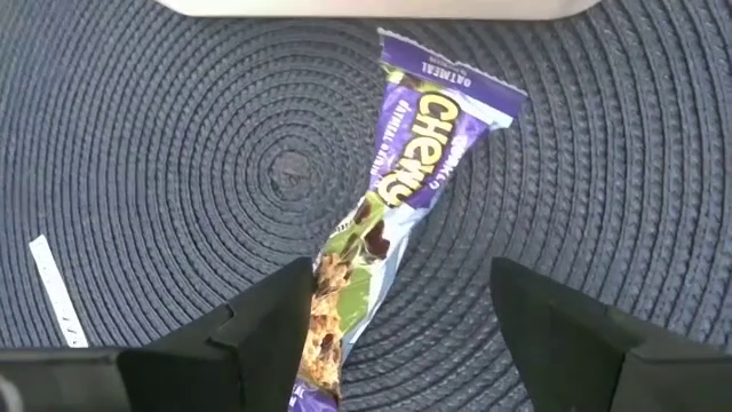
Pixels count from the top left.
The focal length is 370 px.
On a round trip from its current spot to the thin white stick at column 57, row 291 and back, does the gripper's outbound leg head left in the camera view?
Yes
In OpenGL-style texture coordinates with v = 0 at the bottom of the image, which has the greater v, the thin white stick at column 57, row 291 or the purple-and-green wrapped bar at column 394, row 196?
The purple-and-green wrapped bar
Interpolating halfway from the purple-and-green wrapped bar at column 394, row 196 toward the thin white stick at column 57, row 291, is the new point to the right or left of where you started?
Left
If you cropped rows off the bottom of the photo one at a time, which of the thin white stick at column 57, row 291 or the purple-and-green wrapped bar at column 394, row 196 would disappear first?
The thin white stick
